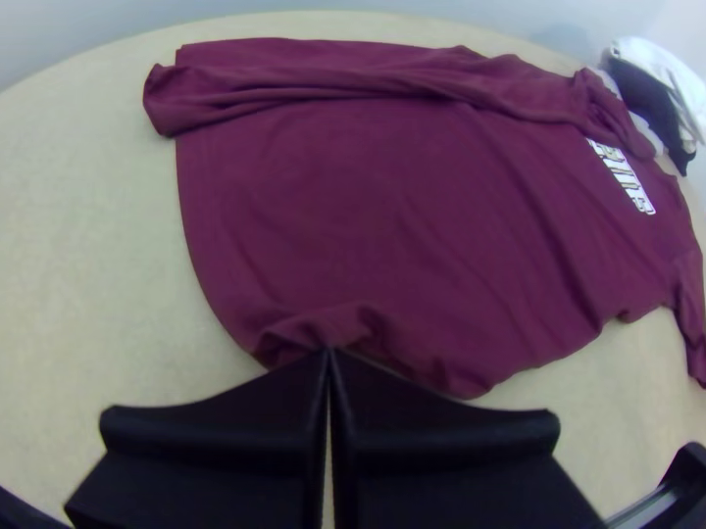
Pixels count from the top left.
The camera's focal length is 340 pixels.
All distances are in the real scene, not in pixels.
The straight-line distance between the spot at <596, 129> and the spot at <420, 208> is three hundred twenty-one millimetres.
Between the spot at <334, 303> and the spot at <554, 292>, the greater distance from the camera belongs to the spot at <554, 292>.
The distance from the spot at <334, 303> to the spot at <554, 292> is one hundred fifty-one millimetres.
In this image, the depth of the spot at <578, 132> is roughly two hundred ninety-nine millimetres.
From the spot at <534, 53> to the spot at <578, 132> it is two hundred twenty-five millimetres.
The spot at <420, 208> lies at roughly two hundred four millimetres from the camera.
The distance between the lens and the spot at <534, 53> is four hundred ten millimetres.
